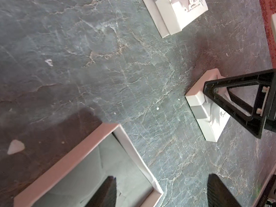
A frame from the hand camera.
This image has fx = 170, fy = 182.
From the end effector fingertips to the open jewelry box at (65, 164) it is 2.8 inches.
